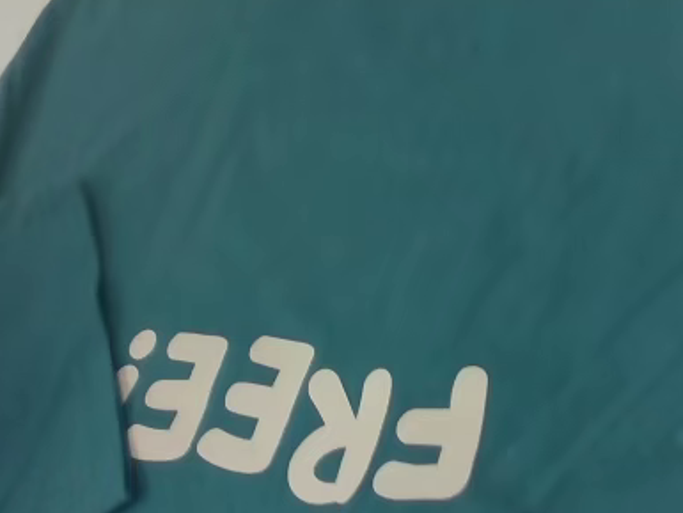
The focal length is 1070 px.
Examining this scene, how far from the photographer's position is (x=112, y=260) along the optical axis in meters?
0.49

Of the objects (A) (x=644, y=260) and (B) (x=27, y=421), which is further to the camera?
(B) (x=27, y=421)

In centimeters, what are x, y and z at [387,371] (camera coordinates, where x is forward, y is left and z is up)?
(37.3, -1.6, -4.0)

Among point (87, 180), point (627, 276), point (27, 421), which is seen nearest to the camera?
point (627, 276)

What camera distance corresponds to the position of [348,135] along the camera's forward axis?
45.4 centimetres

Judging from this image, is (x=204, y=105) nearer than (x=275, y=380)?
No

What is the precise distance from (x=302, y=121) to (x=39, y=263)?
144mm

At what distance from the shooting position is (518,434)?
0.33m

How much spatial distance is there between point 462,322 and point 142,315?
0.497 feet

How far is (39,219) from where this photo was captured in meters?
0.53

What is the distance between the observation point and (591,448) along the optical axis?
316mm

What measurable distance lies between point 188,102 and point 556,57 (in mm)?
189

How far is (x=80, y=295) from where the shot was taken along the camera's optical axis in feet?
1.58

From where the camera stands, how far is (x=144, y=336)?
0.45 metres

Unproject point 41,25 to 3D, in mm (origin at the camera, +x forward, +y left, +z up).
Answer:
(641, 173, 132)

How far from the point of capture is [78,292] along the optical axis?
1.591ft

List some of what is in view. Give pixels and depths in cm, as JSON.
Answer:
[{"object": "shirt", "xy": [508, 160], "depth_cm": 40.1}]
